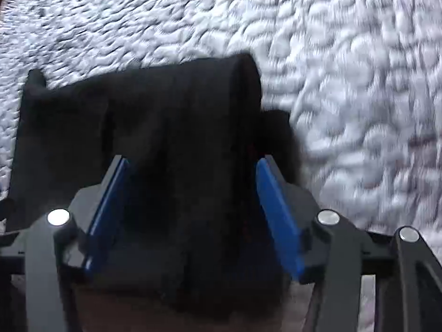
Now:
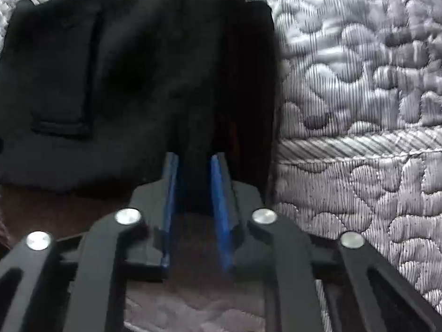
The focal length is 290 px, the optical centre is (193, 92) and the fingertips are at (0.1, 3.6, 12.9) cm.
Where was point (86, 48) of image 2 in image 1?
[99, 144]
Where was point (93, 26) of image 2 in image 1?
[102, 126]
